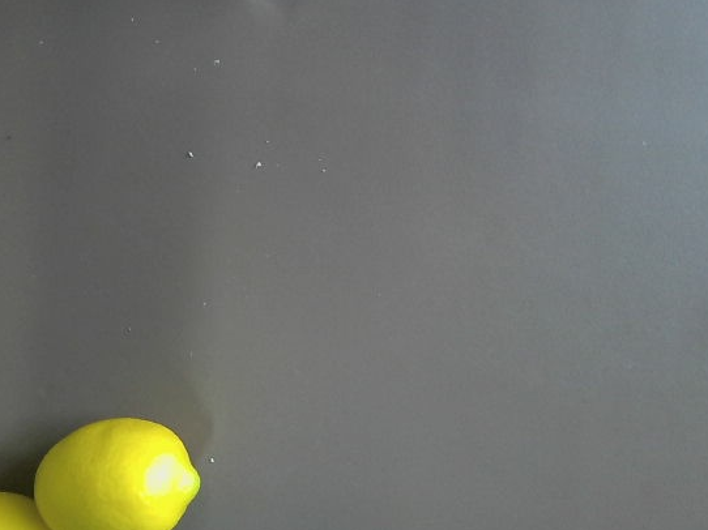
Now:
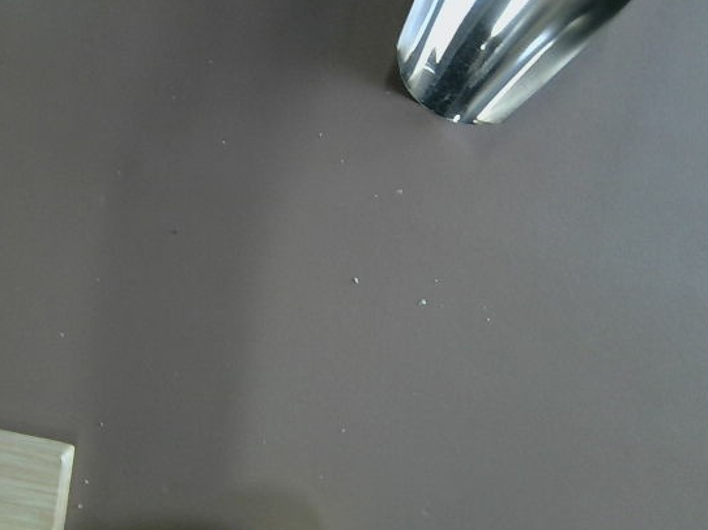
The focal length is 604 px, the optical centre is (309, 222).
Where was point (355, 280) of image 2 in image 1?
[190, 154]
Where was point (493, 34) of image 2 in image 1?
out of view
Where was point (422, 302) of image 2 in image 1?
[258, 164]
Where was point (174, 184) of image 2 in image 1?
[1, 90]
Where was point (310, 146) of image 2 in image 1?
[124, 32]
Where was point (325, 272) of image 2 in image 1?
[160, 151]
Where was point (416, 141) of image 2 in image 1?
[223, 10]
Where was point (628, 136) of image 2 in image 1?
out of view
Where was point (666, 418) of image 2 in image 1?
[514, 239]
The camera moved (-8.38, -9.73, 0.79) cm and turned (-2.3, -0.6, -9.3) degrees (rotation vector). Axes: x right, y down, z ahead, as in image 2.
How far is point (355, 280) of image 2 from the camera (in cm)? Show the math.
In image 1: (190, 154)
Lens distortion: small
Corrected for the turn = (190, 154) rotated by (2.3, 0.6, 9.3) degrees = (210, 112)
Parallax in y = 112 - 280 = -168 px
Pixels from centre = 112 - 222 = -110 px
Depth = (focal length * move down - pixels from centre * move ahead) / parallax = (604 * (-9.73) - (-110) * 0.79) / (-168) = (-5876.92 - (-86.9)) / (-168) = -5790.02 / (-168) = 34.5 cm
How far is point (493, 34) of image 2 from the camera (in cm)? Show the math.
In image 1: out of view, so can't triangulate
Depth by eye ~ 31.2 cm
